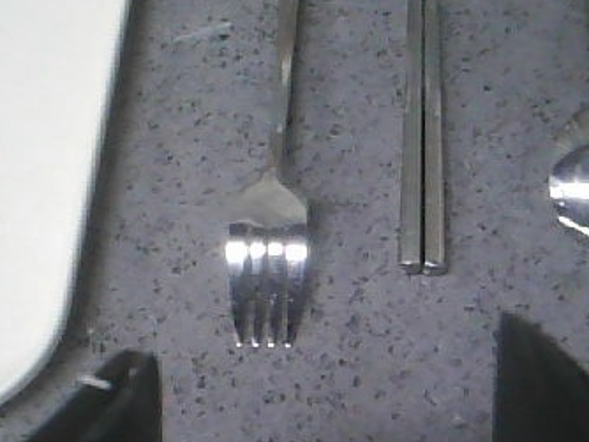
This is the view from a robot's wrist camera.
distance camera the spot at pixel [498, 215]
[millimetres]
approximately 270 mm

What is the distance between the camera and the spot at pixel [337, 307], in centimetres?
approximately 26.0 cm

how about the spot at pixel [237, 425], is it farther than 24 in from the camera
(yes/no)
no

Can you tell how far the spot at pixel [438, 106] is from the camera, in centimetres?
approximately 28.8 cm

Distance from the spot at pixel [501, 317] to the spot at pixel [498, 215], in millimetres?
approximately 34 mm

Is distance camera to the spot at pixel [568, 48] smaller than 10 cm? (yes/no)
no

